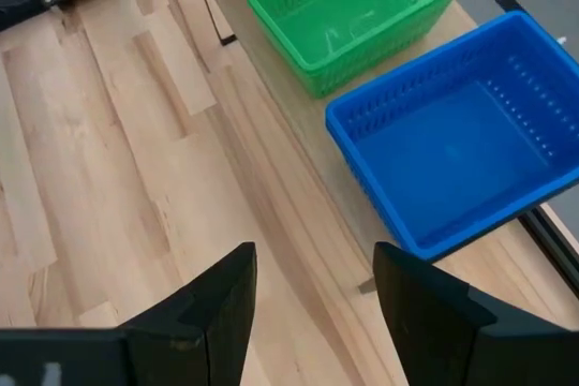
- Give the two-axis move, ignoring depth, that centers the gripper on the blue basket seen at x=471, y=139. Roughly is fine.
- right 0.13 metres and up 0.00 metres
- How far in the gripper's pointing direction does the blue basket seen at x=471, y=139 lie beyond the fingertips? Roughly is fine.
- 0.17 metres
